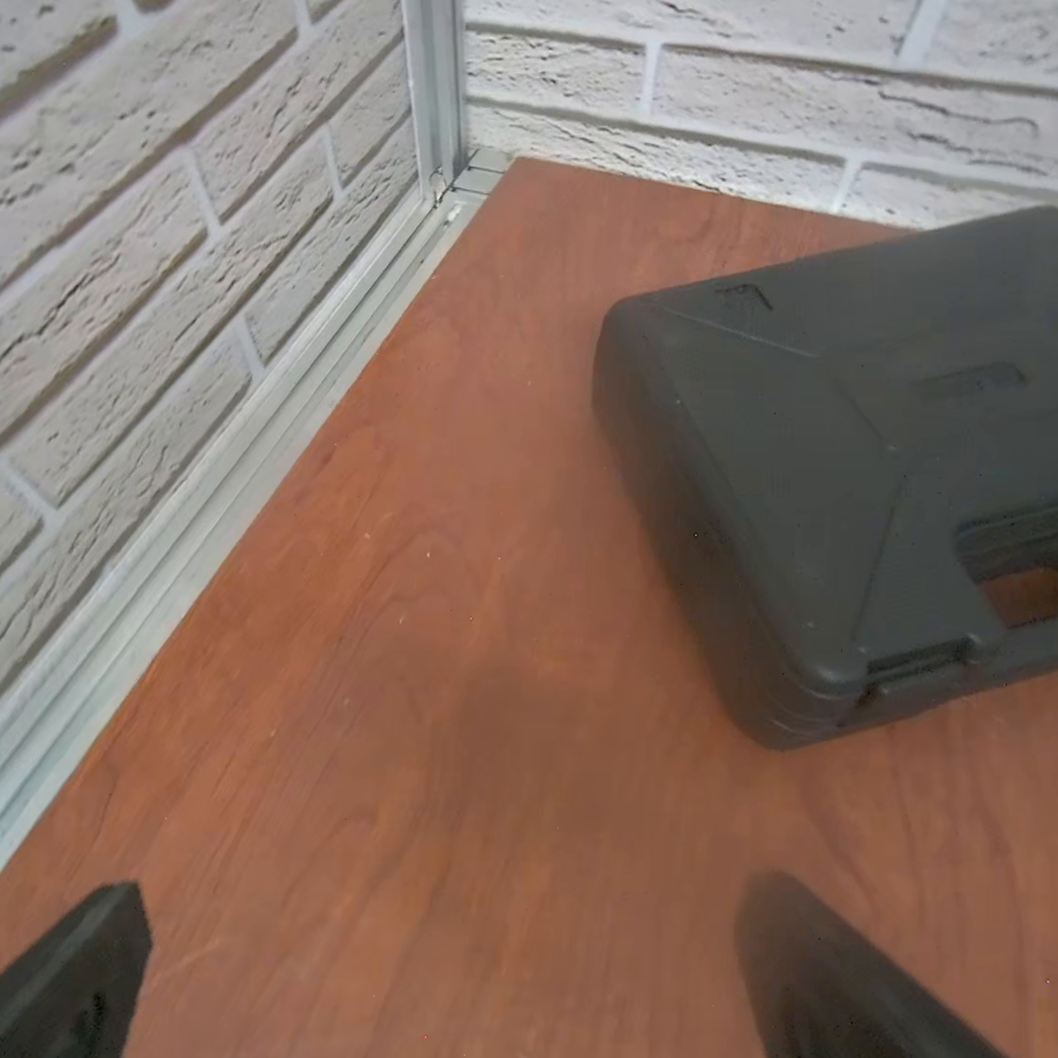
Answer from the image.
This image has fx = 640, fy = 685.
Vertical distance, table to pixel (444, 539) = 0 mm
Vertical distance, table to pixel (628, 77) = 60 mm
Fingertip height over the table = 154 mm
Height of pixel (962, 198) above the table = 23 mm
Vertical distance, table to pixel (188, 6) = 159 mm
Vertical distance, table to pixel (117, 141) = 134 mm
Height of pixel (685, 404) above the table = 66 mm
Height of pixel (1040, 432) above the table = 67 mm
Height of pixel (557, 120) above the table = 27 mm
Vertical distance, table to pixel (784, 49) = 85 mm
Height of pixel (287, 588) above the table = 0 mm
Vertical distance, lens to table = 261 mm
